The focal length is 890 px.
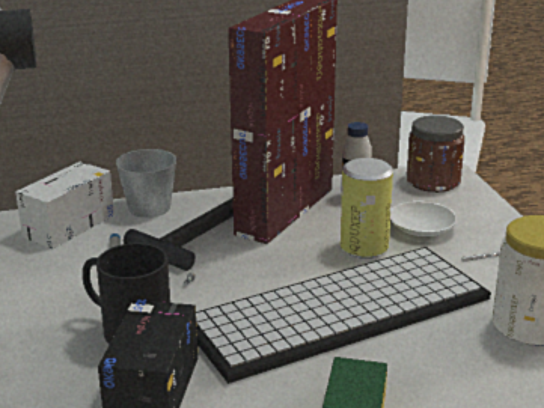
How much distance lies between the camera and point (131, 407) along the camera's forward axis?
885mm

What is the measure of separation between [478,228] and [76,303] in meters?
0.57

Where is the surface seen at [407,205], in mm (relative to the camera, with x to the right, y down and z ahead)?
(197, 2, 1305)

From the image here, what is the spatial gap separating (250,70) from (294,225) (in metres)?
0.26

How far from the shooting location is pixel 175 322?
3.068 ft

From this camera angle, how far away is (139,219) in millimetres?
1309

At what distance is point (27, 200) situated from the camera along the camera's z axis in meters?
1.22

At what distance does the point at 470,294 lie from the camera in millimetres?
1094

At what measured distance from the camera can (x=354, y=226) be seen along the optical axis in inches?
46.50

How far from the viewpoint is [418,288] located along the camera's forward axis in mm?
1101

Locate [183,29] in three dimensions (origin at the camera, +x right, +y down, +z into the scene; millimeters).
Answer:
(-161, -316, 1596)

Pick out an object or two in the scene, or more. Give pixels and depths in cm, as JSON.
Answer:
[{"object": "box", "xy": [149, 365], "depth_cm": 86.9}, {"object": "bowl", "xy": [422, 219], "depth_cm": 129.6}, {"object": "keyboard", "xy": [332, 312], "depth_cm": 105.8}, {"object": "jar", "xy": [538, 280], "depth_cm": 97.9}]

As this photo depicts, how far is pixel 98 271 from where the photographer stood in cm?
98.8

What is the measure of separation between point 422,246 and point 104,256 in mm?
452
